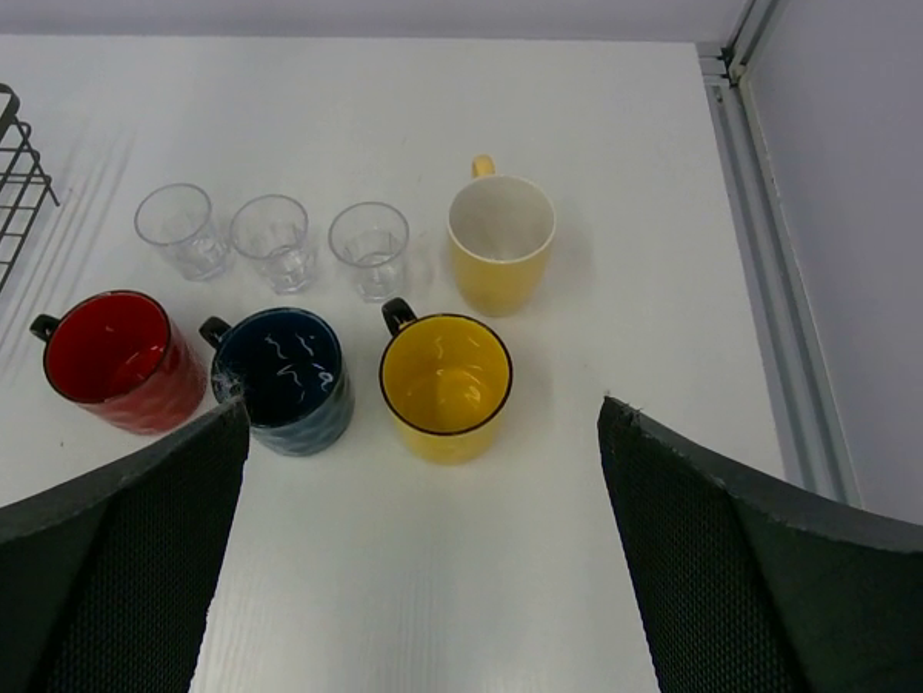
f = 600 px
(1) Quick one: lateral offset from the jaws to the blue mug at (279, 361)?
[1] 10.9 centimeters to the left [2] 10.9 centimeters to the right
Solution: 1
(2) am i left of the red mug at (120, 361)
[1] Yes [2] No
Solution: 2
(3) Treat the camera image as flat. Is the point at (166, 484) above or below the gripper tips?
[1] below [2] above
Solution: 1
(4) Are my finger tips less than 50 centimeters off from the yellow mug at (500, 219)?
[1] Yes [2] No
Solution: 1
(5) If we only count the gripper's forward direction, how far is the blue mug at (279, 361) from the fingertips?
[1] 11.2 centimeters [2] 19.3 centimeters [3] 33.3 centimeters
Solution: 2
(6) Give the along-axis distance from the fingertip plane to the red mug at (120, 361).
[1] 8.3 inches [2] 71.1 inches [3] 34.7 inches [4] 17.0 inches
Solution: 1
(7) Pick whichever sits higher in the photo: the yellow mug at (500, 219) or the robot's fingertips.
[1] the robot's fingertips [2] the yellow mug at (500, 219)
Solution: 2
